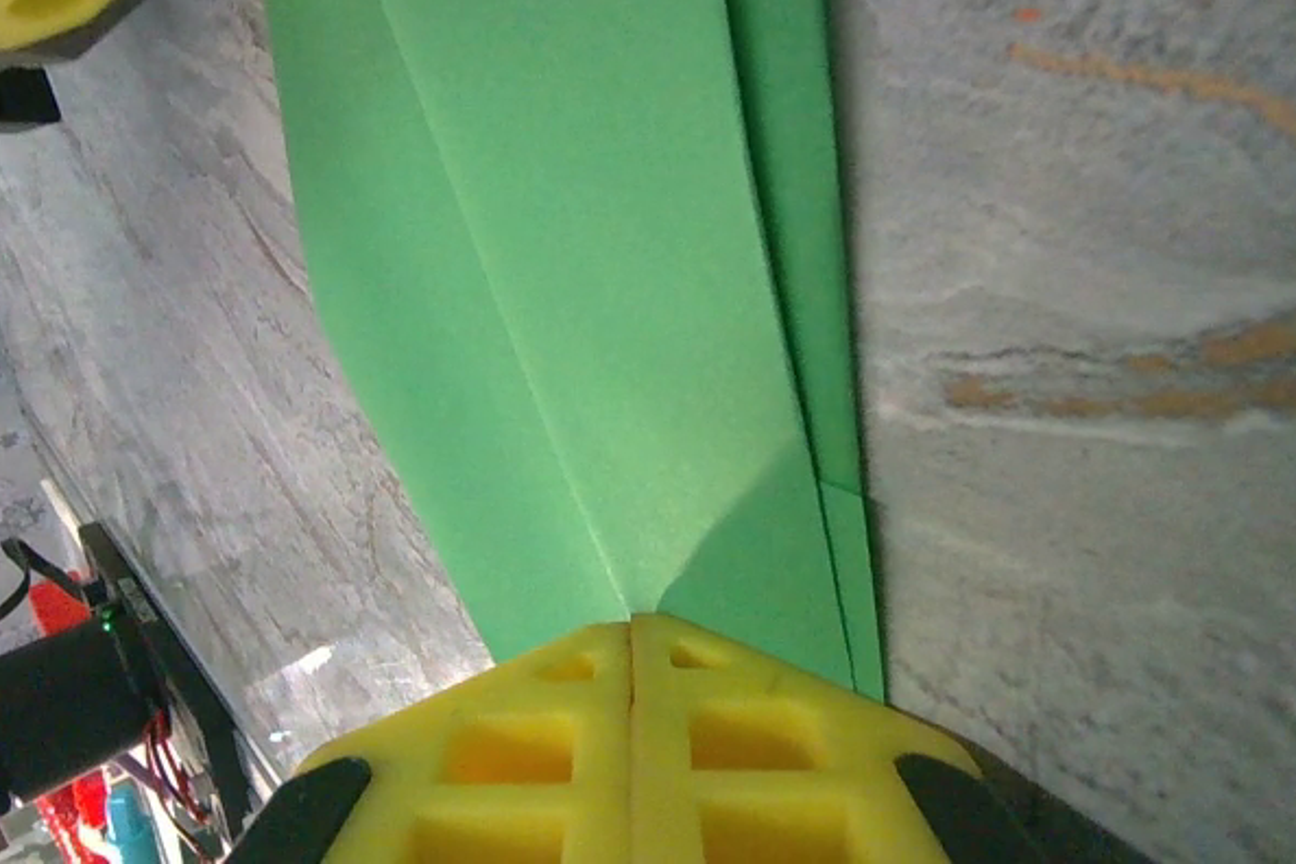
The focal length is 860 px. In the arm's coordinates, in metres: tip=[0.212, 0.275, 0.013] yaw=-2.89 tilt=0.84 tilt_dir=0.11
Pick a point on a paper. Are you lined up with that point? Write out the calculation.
Paper: pixel (557, 232)
Spot straight below the gripper: (652, 652)
Gap right in the image ≈ -0.007 m
Gap up in the image ≈ 0.047 m
Image right, in the arm's axes = (cos(yaw), sin(yaw)) = (cos(-2.89), sin(-2.89)) = (-0.969, -0.249)
Image up, in the arm's axes = (-sin(yaw), cos(yaw)) = (0.249, -0.969)
Move = gap right · image right + gap up · image up = -0.007 · (-0.969, -0.249) + 0.047 · (0.249, -0.969) = (0.018, -0.044) m
New position = tip + move = (0.212, 0.275) + (0.018, -0.044) = (0.230, 0.231) m
Distance to move = √(0.018² + (-0.044)²) = 0.048 m
Lined up (within 0.02 m)? 0.048 ≥ 0.02, so no
